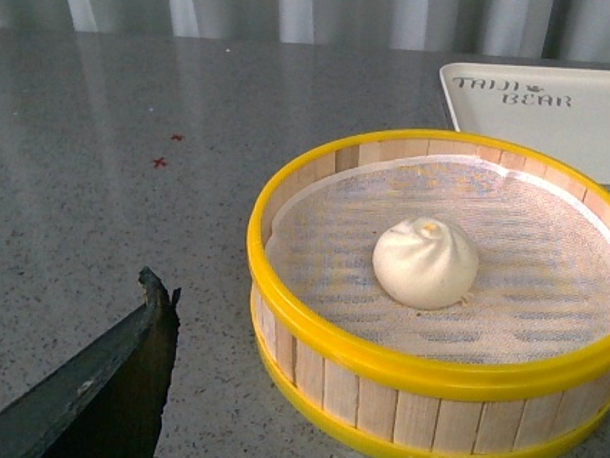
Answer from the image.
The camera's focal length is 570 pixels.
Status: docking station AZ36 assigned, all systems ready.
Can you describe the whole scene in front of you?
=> On a speckled grey surface, a round basket with light slatted sides and yellow rims holds one pleated white bun on a mesh liner. Behind it on the right is part of an off-white tray with lettering on it, and two small red marks are on the surface to the left. A dark gripper finger reaches in from the lower left corner.
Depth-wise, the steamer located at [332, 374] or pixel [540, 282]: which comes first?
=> The steamer located at [332, 374]
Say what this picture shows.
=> A single pale bun sits in a round, yellow-rimmed steamer basket on a speckled grey surface.
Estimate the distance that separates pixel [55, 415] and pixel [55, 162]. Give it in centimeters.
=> 46.0 centimeters
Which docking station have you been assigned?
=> Docking station AZ36.
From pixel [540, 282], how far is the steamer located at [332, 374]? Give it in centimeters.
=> 14.9 centimeters
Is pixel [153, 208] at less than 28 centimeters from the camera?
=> No
